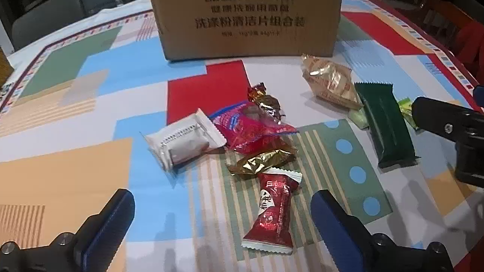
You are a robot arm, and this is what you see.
Which is safer from a crop that removes the top part of the photo, the red candy wrapper seen at (271,210) or the white pouch?
the red candy wrapper
If a horizontal line sweeps up the photo from its bottom edge, which would it touch first, the white pouch or the red candy wrapper seen at (271,210)?
the red candy wrapper
Sliding the red candy wrapper seen at (271,210) away from the white pouch? Push it right or left, as the camera sees it?
right
Should a gripper that must stay clear of the white pouch avoid moving left from the red candy wrapper seen at (271,210), as seen by the camera?
yes
